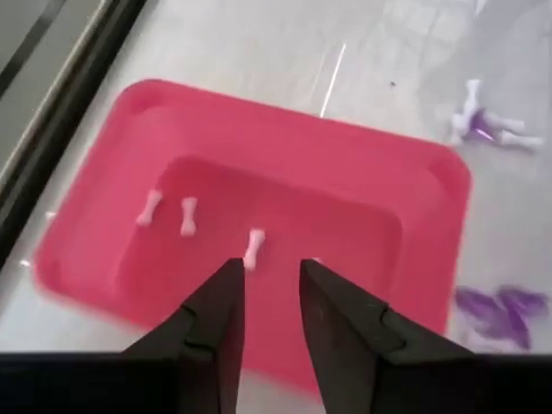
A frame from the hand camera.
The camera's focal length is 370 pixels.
**Question:** What's the range from the camera to the white bone at (145, 217) in meters? Just the number.
**Answer:** 0.242

**Question:** Which side of the fingers is the pink plastic bin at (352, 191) on, and how far over in meters?
**Answer:** right by 0.059

**Question:** Operator question: is the white bone at (145, 217) on the right of the gripper?
**Answer:** No

